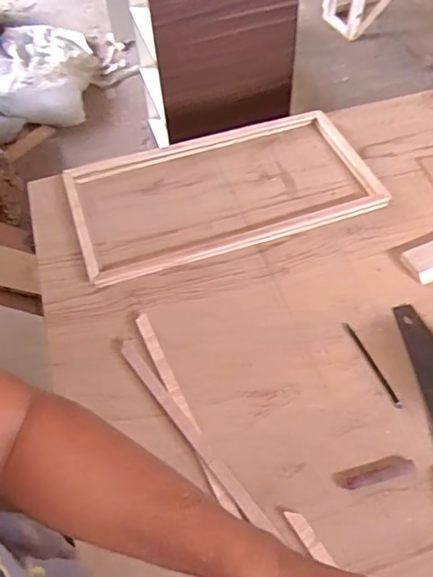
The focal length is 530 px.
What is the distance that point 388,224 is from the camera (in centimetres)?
105.8

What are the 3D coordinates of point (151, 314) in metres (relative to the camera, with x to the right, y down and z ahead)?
(-0.117, 0.046, 0.958)

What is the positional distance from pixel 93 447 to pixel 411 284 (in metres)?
0.732

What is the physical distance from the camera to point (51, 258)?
1042 millimetres

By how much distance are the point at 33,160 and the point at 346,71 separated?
1493 millimetres

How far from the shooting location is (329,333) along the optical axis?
0.936 m

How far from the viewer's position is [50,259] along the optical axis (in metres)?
1.041

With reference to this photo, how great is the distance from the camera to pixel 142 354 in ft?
2.987

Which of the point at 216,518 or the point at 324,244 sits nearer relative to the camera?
the point at 216,518

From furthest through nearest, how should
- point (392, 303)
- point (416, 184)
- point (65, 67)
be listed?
point (65, 67) > point (416, 184) > point (392, 303)

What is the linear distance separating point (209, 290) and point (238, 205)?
0.211 metres

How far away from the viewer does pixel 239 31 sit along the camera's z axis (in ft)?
5.412

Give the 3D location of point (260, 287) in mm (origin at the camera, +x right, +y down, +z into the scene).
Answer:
(82, -2, 1006)

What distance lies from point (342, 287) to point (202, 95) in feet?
3.404

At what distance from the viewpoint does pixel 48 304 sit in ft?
3.199

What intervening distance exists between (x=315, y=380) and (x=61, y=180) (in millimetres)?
681

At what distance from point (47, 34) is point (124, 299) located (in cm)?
187.5

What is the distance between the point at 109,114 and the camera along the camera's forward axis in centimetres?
236.2

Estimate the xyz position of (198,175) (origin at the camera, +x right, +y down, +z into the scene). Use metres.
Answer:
(-0.039, -0.248, 1.162)

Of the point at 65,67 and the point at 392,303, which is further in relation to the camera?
the point at 65,67

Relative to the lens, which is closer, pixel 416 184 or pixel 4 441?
pixel 4 441

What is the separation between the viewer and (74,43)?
98.57 inches

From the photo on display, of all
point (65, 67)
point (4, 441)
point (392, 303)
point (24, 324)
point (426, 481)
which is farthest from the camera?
point (65, 67)
